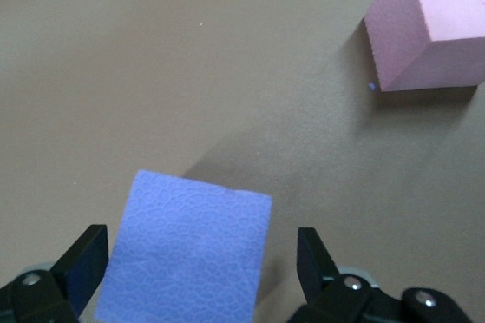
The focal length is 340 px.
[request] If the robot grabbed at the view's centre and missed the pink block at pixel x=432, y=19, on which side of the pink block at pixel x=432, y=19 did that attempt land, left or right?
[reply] Left
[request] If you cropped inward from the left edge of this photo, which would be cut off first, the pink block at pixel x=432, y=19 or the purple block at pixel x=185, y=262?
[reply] The purple block
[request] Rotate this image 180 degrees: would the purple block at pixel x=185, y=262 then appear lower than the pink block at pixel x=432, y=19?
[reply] No
